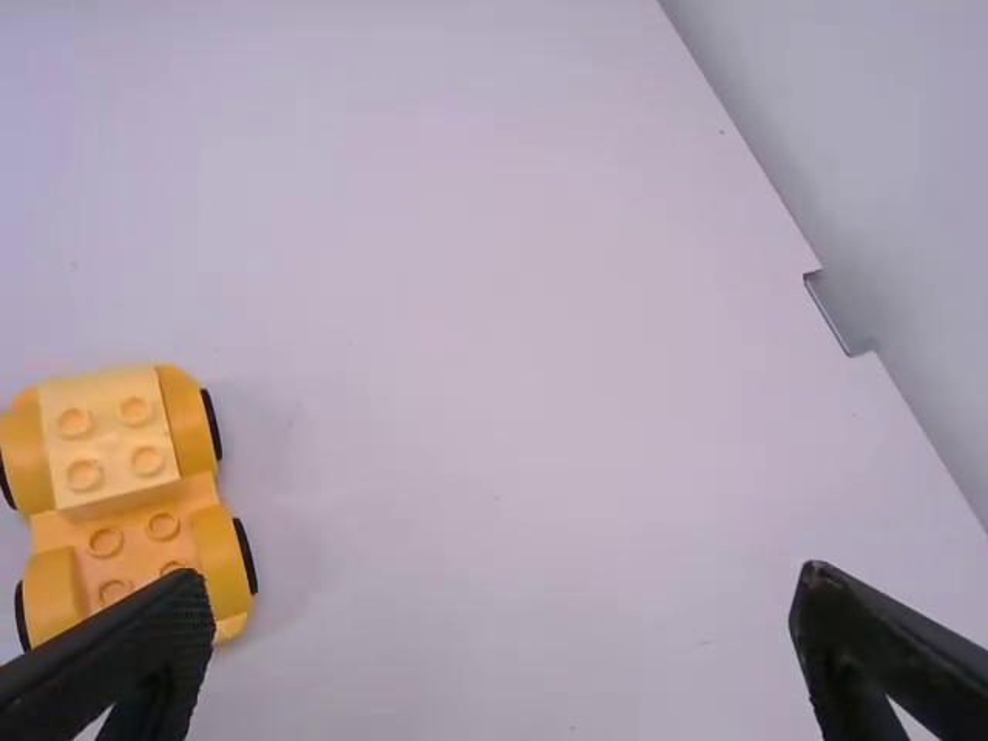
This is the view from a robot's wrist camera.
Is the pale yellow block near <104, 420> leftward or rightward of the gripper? Left
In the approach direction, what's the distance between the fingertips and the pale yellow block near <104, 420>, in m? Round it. About 0.08 m
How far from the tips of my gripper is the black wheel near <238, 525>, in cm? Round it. About 14 cm
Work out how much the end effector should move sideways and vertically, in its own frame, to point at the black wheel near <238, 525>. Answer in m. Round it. 0.09 m left / 0.06 m down
